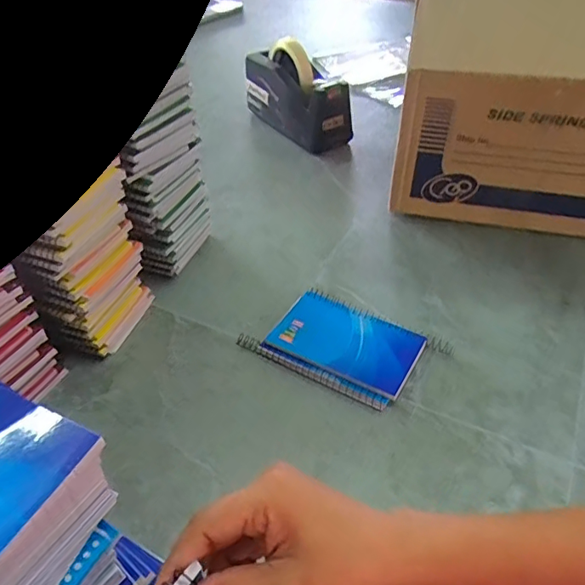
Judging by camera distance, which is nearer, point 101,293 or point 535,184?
point 101,293

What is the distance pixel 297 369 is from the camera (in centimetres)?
47.5

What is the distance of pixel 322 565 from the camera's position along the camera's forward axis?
0.233 m

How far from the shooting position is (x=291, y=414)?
0.443 meters

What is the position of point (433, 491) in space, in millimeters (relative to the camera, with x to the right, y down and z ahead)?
(105, 149, 390)

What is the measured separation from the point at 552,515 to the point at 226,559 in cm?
17.7

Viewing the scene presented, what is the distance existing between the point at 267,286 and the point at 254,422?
186 millimetres

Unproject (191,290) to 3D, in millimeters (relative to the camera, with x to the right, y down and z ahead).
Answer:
(-111, -2, 575)

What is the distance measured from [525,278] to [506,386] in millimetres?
162

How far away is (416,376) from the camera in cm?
47.4

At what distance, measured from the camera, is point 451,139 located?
573mm

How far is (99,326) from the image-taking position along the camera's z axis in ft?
1.589

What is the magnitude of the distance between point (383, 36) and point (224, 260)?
113.3 centimetres

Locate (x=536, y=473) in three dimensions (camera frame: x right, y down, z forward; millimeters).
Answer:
(189, 139, 401)

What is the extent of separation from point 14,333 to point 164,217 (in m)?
0.182

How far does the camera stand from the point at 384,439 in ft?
1.392

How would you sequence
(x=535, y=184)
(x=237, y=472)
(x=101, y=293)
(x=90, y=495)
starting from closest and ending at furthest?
1. (x=90, y=495)
2. (x=237, y=472)
3. (x=101, y=293)
4. (x=535, y=184)

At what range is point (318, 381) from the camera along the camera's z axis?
1.529 feet

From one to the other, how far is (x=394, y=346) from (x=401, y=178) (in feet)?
0.807

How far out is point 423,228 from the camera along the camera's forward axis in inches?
24.96

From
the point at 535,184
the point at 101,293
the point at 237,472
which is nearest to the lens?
the point at 237,472

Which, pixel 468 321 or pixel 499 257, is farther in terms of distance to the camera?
pixel 499 257

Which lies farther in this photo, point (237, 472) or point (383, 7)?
point (383, 7)
